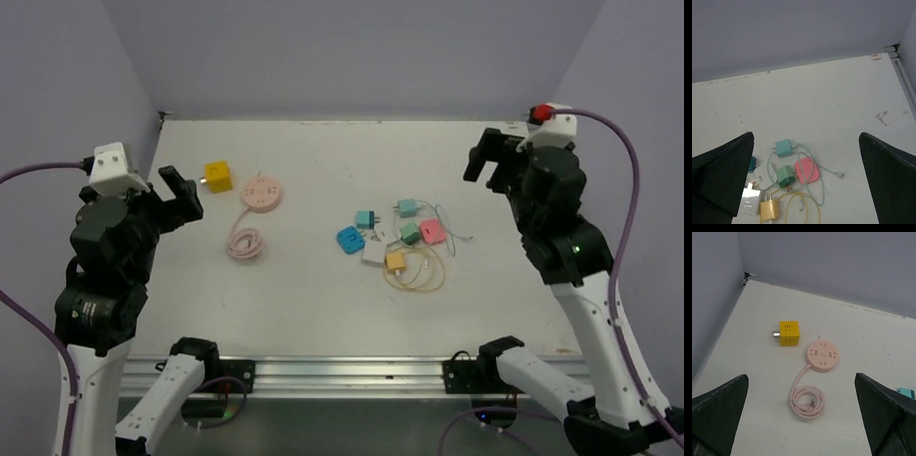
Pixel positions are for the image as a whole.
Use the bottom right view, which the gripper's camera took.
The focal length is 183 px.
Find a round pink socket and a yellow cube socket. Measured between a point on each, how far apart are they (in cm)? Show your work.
Round pink socket: pixel (822, 356), depth ~ 56.0 cm
Yellow cube socket: pixel (789, 333), depth ~ 54.5 cm
Difference across the image ~ 12.1 cm
Depth difference = 56.0 - 54.5 = 1.5 cm
Straight-line distance = sqrt(difference across the image**2 + depth difference**2) = sqrt(12.1**2 + 1.5**2) = 12.2 cm
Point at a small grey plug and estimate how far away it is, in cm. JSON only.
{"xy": [774, 333], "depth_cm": 57.7}
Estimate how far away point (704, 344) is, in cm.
54.2
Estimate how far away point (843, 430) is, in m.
0.49
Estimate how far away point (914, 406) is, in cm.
8.1
